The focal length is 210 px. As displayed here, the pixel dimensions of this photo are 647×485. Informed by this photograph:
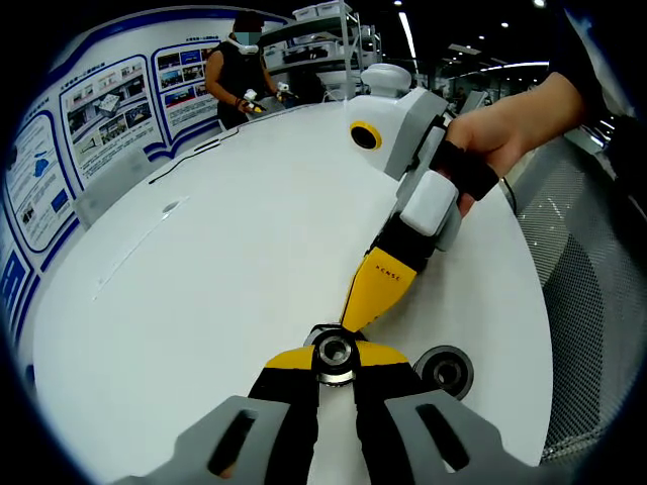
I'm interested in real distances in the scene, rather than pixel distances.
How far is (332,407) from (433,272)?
0.14m

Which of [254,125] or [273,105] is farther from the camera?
[273,105]

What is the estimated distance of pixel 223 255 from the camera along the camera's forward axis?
0.722 ft

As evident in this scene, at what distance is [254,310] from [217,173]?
1.316 feet

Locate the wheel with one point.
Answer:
[334,356]

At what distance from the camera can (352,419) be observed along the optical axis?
10.0cm

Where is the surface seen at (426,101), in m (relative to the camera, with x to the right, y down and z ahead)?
(0.065, -0.100, 0.110)

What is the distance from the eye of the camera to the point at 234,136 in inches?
30.36

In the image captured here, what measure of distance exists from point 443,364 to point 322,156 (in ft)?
1.34

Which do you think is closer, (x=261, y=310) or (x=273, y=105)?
(x=261, y=310)

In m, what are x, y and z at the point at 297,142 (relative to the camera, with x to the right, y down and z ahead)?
(-0.086, -0.276, 0.511)

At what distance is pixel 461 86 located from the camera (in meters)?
3.72

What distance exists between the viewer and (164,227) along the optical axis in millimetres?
287

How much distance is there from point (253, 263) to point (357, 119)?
163 millimetres

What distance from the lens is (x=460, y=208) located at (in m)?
0.14

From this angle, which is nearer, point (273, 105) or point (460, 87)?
point (273, 105)

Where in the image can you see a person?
(238,66)

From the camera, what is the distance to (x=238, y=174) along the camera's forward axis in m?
0.40

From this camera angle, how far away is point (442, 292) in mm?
161
